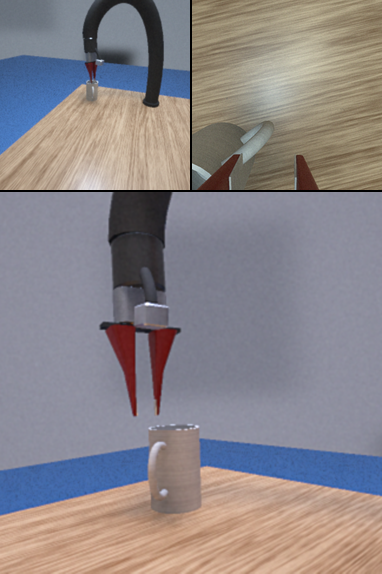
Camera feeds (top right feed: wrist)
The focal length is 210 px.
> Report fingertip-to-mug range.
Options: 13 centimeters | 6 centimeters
6 centimeters
